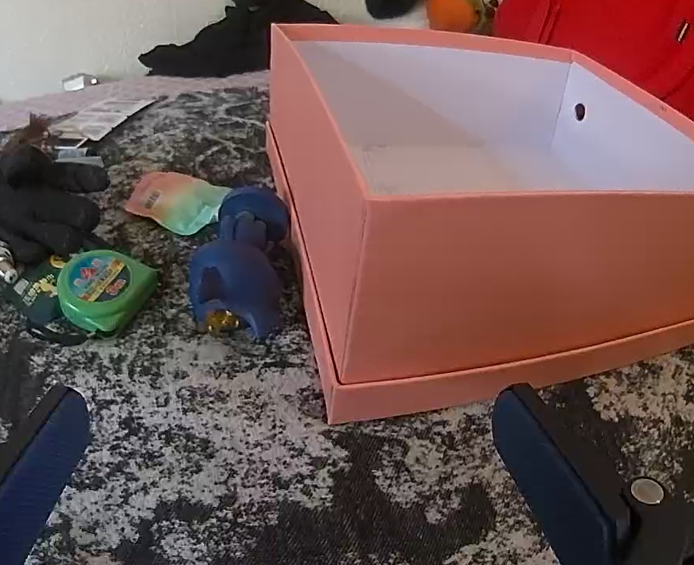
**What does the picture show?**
A large open pink box sits on a mottled black-and-grey fabric surface beside a dark blue object, a small pastel packet, a round green item and a black glove-like item, with two gripper jaws in the foreground.

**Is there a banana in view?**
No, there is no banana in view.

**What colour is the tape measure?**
The tape measure is green.

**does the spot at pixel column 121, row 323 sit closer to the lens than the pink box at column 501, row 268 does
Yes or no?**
no

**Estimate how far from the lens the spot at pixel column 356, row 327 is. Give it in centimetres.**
Close to 19.7 centimetres.

